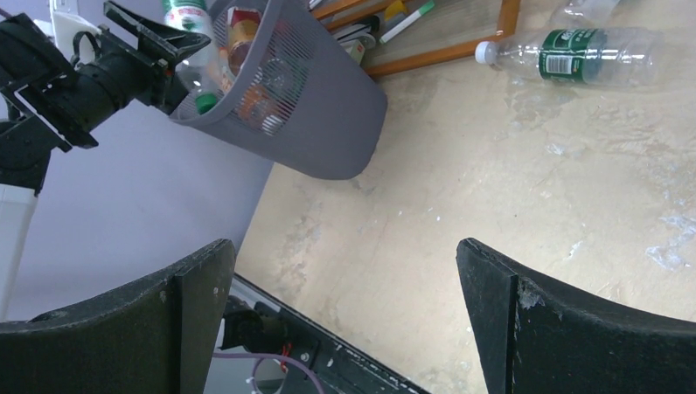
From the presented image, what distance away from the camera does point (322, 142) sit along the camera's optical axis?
62.5 cm

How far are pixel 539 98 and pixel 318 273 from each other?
0.458m

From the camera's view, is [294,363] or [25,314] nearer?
[294,363]

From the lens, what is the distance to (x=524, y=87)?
550 mm

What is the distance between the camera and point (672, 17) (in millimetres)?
454

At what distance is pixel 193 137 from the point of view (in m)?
0.819

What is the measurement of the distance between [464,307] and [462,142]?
24.8 cm

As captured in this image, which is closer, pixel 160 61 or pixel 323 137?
pixel 160 61

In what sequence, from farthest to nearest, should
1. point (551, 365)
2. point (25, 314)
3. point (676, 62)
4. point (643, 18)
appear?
point (25, 314), point (643, 18), point (676, 62), point (551, 365)

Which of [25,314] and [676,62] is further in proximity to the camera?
[25,314]

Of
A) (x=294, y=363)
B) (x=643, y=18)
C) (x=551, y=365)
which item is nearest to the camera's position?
(x=551, y=365)

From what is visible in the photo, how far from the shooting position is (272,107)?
54.2 cm

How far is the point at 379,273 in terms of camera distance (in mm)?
606

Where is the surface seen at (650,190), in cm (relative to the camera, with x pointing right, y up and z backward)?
(33.2, 0.7, -40.8)

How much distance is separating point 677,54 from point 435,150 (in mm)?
313

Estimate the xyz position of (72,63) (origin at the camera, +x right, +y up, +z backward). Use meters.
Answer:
(-0.323, 0.156, -0.439)

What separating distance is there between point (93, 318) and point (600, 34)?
0.553m

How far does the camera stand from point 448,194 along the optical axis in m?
0.573

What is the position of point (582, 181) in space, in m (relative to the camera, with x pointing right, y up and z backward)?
(0.286, 0.019, -0.457)

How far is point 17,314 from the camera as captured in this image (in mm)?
653

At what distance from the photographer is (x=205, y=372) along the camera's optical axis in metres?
0.121

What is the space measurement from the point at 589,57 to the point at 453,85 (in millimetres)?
222

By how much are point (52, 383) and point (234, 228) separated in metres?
0.890
